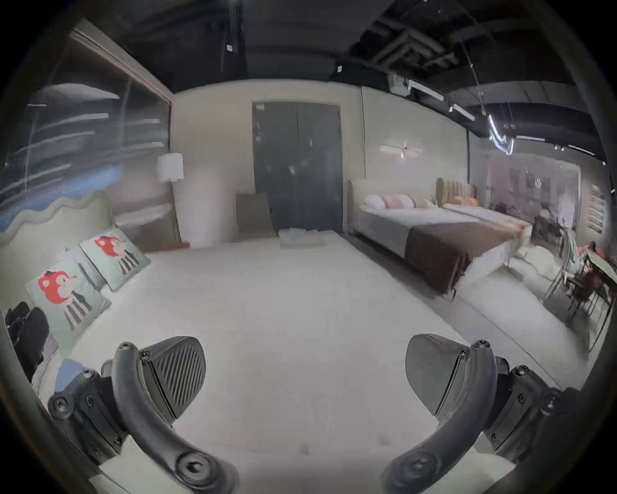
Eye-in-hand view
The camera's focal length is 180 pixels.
Between point (221, 147) and point (378, 296), which is nearer the lens?
The nearer one is point (378, 296).
Between point (402, 367) and point (170, 267), which is nearer the lens?
The nearer one is point (402, 367).
How far from point (402, 367) is point (221, 147)? In meters, please. Round it.
Somewhere around 3.1m.
Give the depth of point (360, 212) relative to the camera. In meters, please. Round it.
Approximately 2.8m.
What's the depth to point (179, 140)? In meters, please. Round it.
It's roughly 2.1m from the lens.
Can you tell how far point (182, 237) is from the camera? In meters, please. Round it.
2.5m from the camera.
Tell me the distance between point (360, 212) and point (179, 140). In meters, please. Round it.
About 3.1m, straight-line.
If you measured straight from point (182, 237) to point (170, 267) with a ruler, what would you get? In meters, please. Round it.
roughly 2.0m
